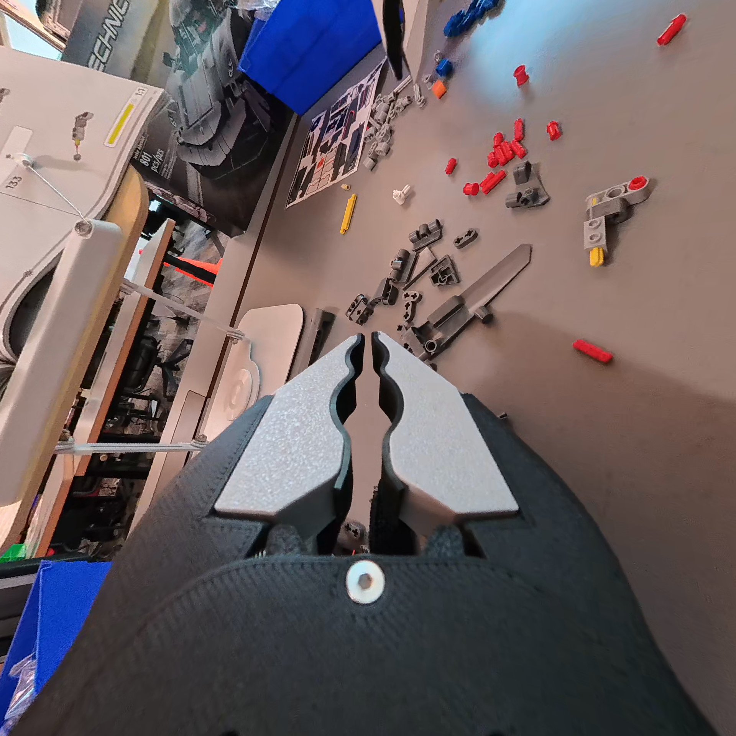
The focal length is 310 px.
From where this photo was taken, how far away is the brown table at (597, 438)? (in centimeters) Tell me briefly.
About 13.0 cm from the camera.
What's the range from the camera to the point at (56, 574)? (in centimeters) Tell me briefly.
That's 41.4 cm.
I want to know how far the point at (122, 222) is from the camera. (in centimeters) Tell me briefly.
That's 24.4 cm.
Which one is closer to the lens, the point at (163, 312) or the point at (76, 232), in this image? Tell me briefly.
Going with the point at (76, 232).
Tell me the distance from the viewpoint to the point at (704, 515). (in centimeters) Tell me briefly.
Close to 10.5 cm.
